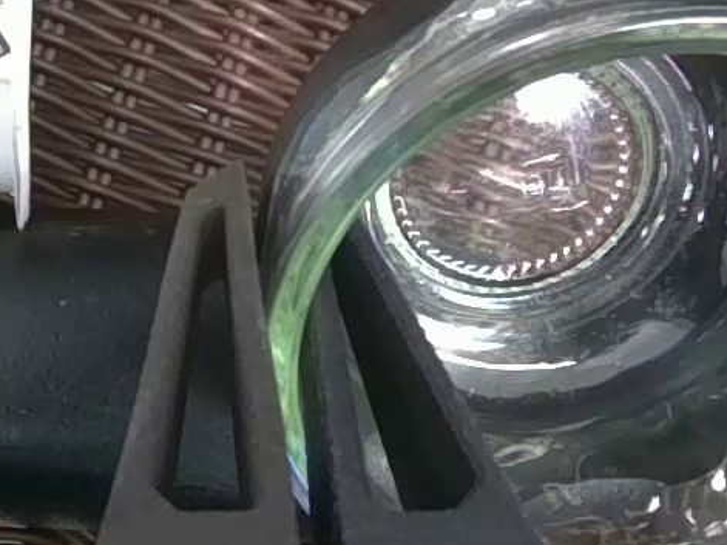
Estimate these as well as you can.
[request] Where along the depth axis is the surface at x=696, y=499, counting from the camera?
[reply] I'd say 178 millimetres.
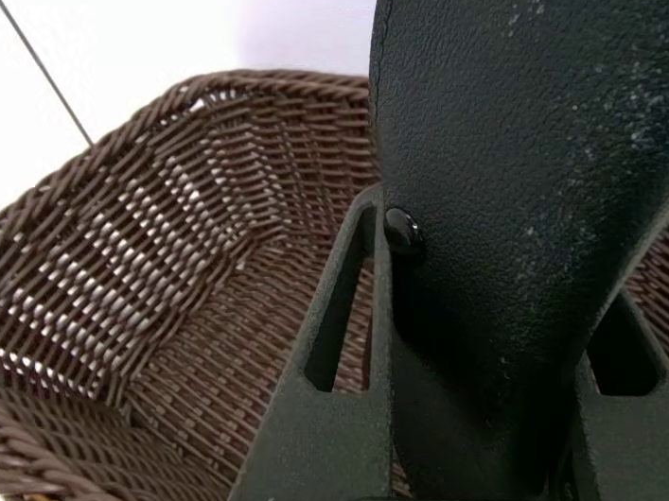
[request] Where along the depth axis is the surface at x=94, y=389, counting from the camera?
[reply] I'd say 298 millimetres.
